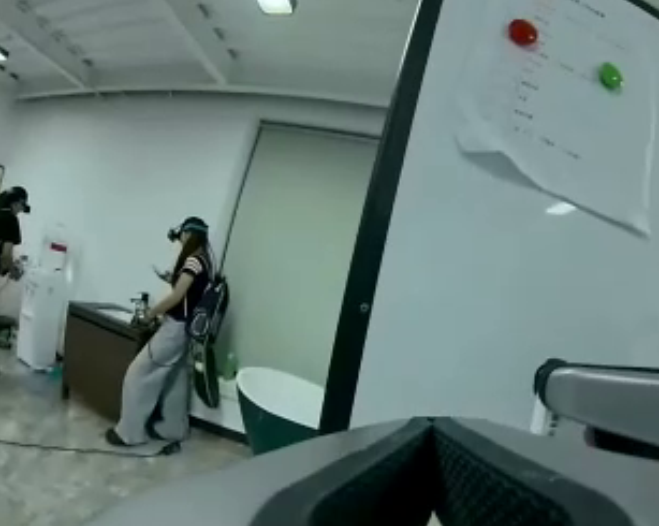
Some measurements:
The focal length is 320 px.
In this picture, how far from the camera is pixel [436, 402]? 0.21 m, roughly.
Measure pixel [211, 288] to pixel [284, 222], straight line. I'd say 0.76 m.
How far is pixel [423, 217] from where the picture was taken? Somewhere near 0.23 m.
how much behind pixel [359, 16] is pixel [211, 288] Just about 0.68 m.
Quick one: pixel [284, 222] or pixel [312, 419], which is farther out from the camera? Pixel [284, 222], by depth.
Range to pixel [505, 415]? Around 0.21 m.
